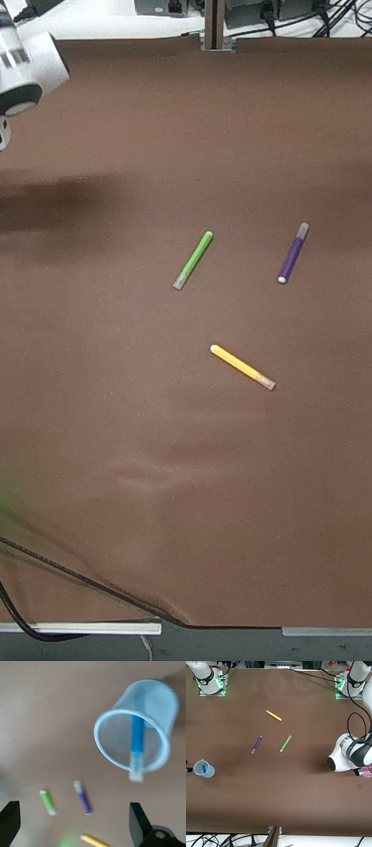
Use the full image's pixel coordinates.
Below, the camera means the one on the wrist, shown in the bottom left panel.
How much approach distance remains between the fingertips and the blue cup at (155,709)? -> approximately 134 millimeters
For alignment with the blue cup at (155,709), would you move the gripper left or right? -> right
